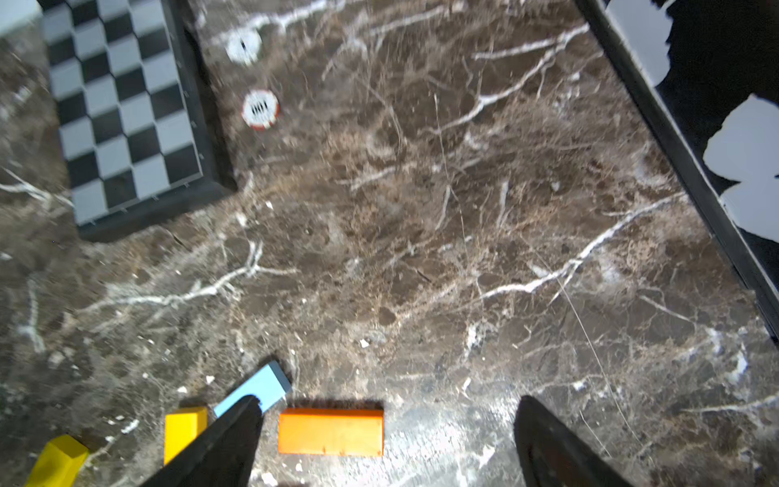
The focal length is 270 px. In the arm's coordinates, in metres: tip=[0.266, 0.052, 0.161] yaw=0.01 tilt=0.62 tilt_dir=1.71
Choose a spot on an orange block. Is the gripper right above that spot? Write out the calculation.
Orange block: pixel (331, 433)
Where the gripper would land: (403, 336)
Offset right in the image: about -0.060 m
Offset up in the image: about -0.072 m
Image right, in the arm's axes = (cos(yaw), sin(yaw)) = (cos(0.01), sin(0.01)) = (1.000, 0.010)
Image up, in the arm's axes = (-sin(yaw), cos(yaw)) = (-0.010, 1.000)
Move = offset right * image right + offset up * image up = -0.060 * (1.000, 0.010) + (-0.072) * (-0.010, 1.000) = (-0.059, -0.073) m
Goal = tip + move = (0.266, 0.052) + (-0.059, -0.073) = (0.207, -0.021) m
Distance to move = sqrt((-0.059)^2 + (-0.073)^2) = 0.094 m
Lined up (within 0.02 m)? 0.094 >= 0.02, so no
